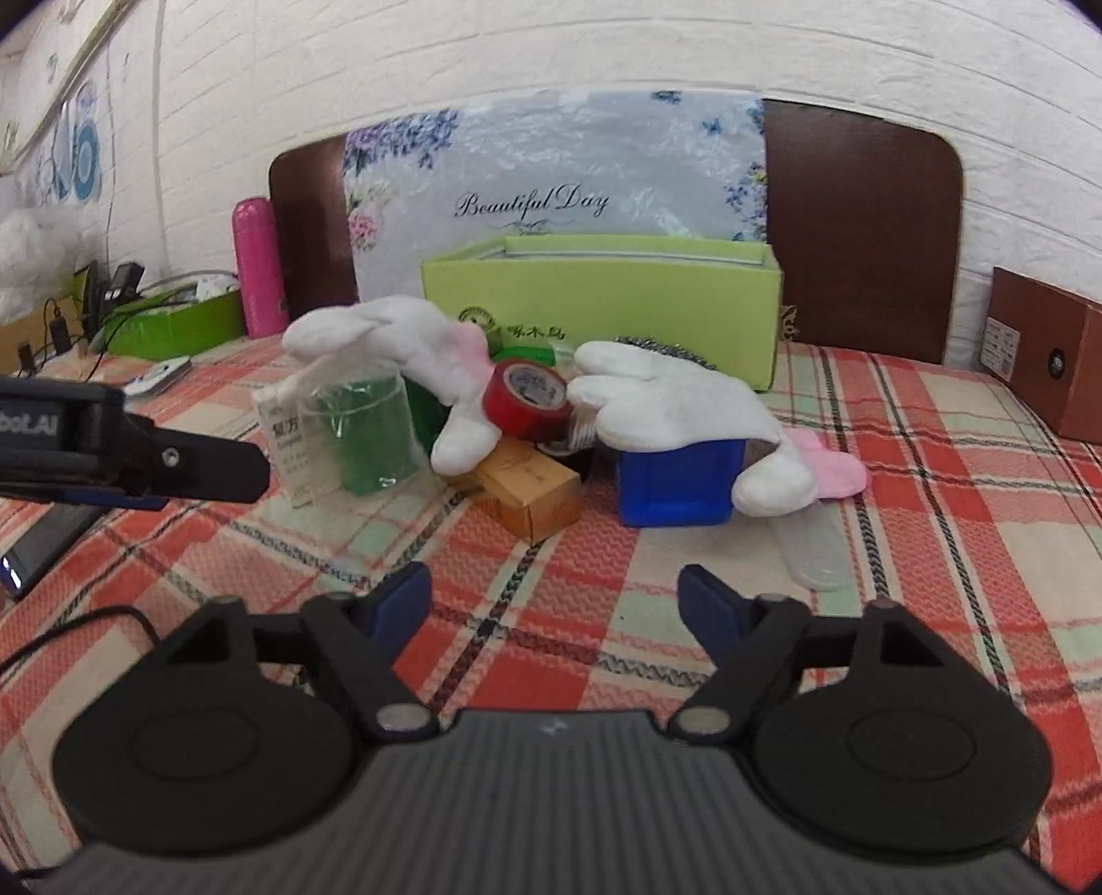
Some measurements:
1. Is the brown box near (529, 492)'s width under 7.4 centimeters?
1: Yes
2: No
1
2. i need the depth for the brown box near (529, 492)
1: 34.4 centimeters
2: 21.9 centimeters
2
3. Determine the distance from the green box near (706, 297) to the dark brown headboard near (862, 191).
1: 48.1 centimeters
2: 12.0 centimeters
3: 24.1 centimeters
3
